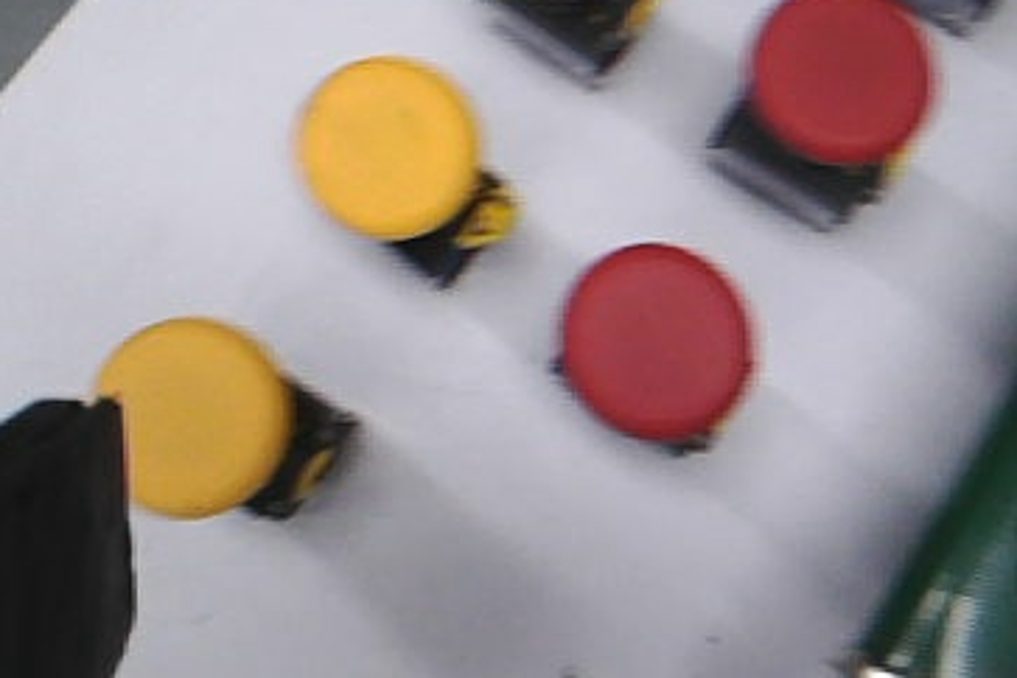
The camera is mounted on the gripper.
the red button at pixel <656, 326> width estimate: 3.6 centimeters
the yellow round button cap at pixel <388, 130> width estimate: 3.6 centimeters
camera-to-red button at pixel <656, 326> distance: 26.5 centimeters
